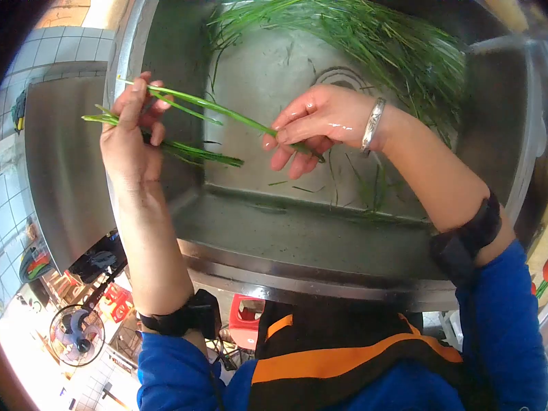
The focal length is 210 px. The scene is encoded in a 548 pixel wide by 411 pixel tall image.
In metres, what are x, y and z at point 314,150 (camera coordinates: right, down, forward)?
(0.042, -0.058, 0.211)

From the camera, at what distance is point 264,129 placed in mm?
196

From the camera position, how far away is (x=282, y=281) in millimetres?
254

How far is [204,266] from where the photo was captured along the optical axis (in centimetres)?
27.3

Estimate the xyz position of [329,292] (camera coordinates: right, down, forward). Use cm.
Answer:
(7.0, 11.2, 24.8)

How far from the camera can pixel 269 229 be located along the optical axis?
1.039 feet

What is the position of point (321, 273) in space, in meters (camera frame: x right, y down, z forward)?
(0.058, 0.084, 0.244)

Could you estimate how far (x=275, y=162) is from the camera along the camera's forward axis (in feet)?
0.682

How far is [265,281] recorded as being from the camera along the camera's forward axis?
10.18 inches

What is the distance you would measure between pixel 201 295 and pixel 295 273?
12.2 centimetres

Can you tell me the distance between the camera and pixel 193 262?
27.5 cm

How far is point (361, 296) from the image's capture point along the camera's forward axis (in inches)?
9.62

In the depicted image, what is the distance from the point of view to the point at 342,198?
364mm

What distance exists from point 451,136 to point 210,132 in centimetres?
44.9
